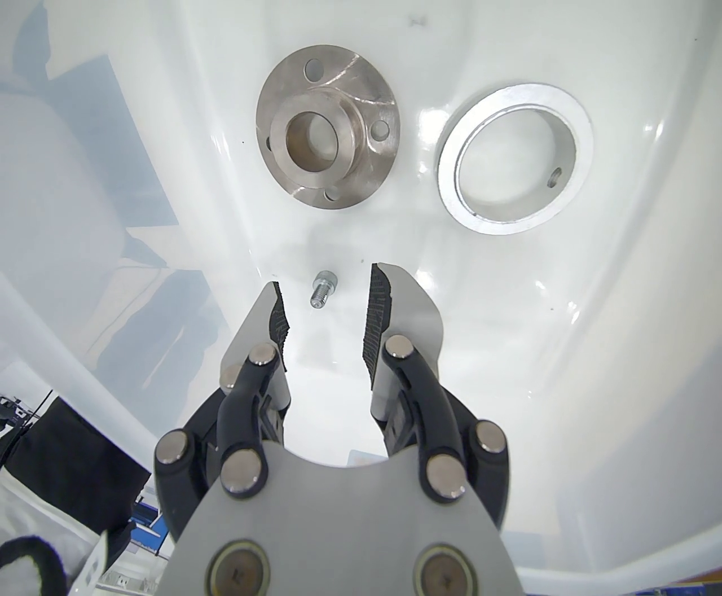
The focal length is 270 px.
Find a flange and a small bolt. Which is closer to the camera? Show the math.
Flange: pixel (361, 108), depth ~ 8.8 cm
Small bolt: pixel (319, 286), depth ~ 14.3 cm
Compare the depths: 8.8 < 14.3
Closer to the camera: flange
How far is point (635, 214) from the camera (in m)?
0.096
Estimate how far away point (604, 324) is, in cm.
12.6
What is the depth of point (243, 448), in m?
0.061
